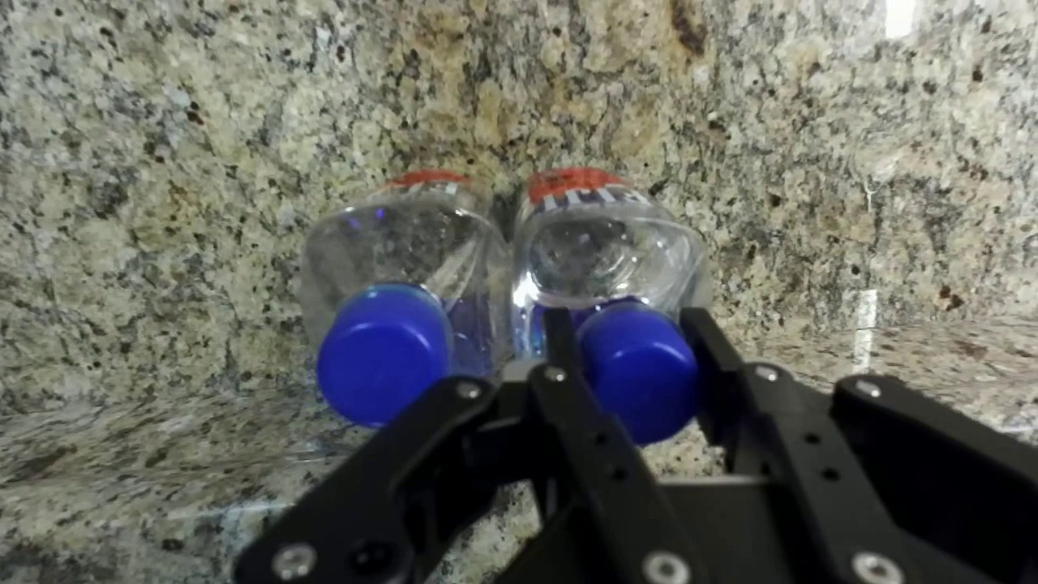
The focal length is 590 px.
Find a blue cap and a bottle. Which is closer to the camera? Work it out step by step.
Blue cap: pixel (383, 355), depth ≈ 14.2 cm
Bottle: pixel (405, 254), depth ≈ 18.2 cm
Depths: 14.2 < 18.2
Closer to the camera: blue cap
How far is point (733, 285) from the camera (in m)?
0.330
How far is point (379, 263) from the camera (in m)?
0.182
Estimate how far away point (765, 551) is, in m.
0.082
